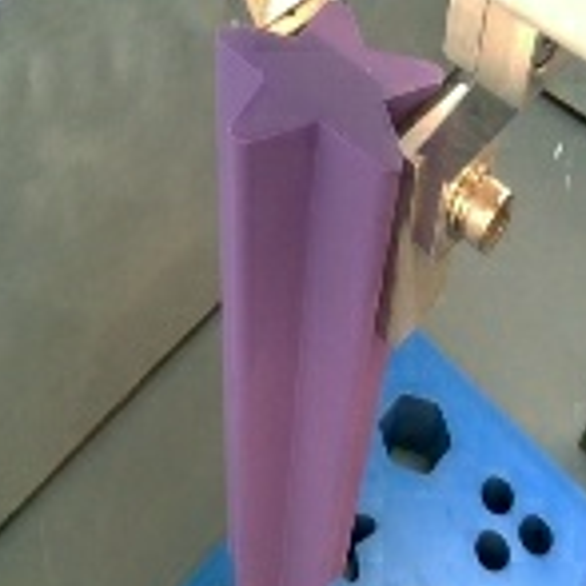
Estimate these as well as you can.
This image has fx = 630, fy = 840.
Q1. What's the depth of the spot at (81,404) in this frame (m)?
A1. Roughly 0.425 m from the viewpoint.

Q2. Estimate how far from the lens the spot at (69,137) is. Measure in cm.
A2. Somewhere near 42.4 cm.

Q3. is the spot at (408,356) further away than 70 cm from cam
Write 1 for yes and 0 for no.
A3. 0

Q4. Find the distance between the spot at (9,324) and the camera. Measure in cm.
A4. Roughly 40.1 cm from the viewpoint.

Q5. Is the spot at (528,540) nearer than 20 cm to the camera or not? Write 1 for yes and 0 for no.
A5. 0

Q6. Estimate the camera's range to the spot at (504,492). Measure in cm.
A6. Around 35.5 cm.

